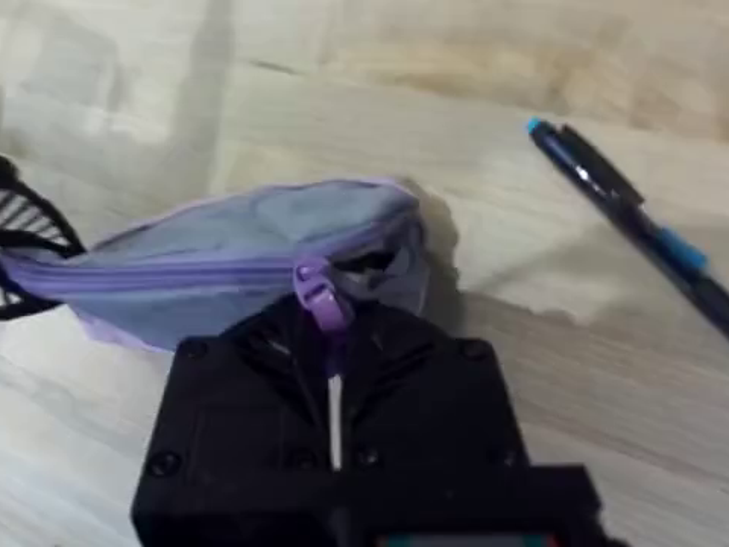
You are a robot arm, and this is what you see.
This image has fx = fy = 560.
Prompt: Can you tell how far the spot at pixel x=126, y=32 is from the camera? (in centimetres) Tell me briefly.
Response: Looks like 33.8 cm.

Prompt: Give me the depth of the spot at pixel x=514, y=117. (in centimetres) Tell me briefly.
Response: Around 26.3 cm.

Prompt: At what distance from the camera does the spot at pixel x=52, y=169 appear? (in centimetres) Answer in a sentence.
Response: The spot at pixel x=52, y=169 sits about 36.1 cm away.

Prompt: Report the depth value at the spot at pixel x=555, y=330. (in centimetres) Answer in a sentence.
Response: The depth is 25.9 cm.

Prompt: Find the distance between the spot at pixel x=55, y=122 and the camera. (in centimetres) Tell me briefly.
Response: Somewhere near 35.9 cm.

